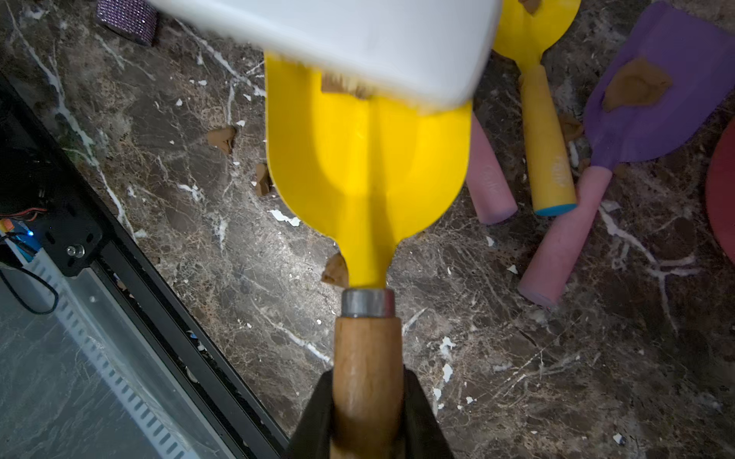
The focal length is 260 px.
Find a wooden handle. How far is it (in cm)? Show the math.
Location: (368, 359)
Edge pixels: (332, 387), (402, 389)
Size in pixels = sqrt((402 - 332)^2 + (389 - 387)^2) = 70 px
Physical size ≈ 2.0 cm
Distance = focal length * physical size / size in pixels = 260 * 2.0 / 70 = 7.4 cm
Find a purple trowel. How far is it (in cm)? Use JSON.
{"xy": [631, 134], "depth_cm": 18.6}
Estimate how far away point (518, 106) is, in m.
0.20
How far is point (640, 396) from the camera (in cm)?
20.4
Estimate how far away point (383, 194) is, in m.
0.09
